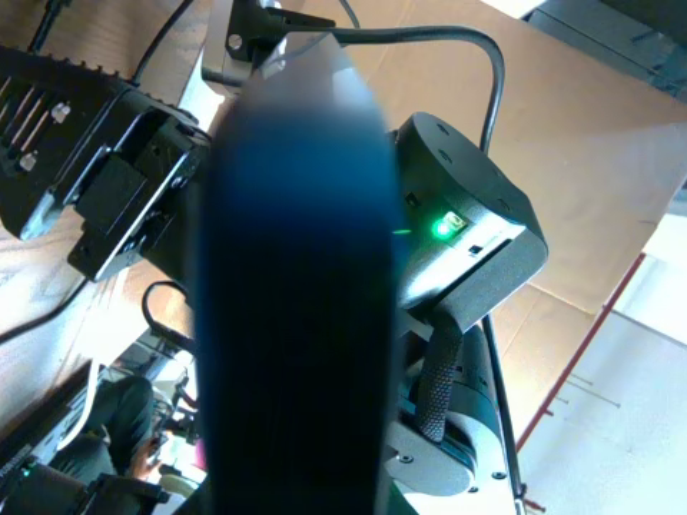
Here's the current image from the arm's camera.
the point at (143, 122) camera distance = 16.1 cm.
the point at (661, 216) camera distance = 90.8 cm.
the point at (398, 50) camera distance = 83.7 cm.
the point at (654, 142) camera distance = 88.6 cm.
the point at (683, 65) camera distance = 92.7 cm.
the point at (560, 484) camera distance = 345.5 cm.
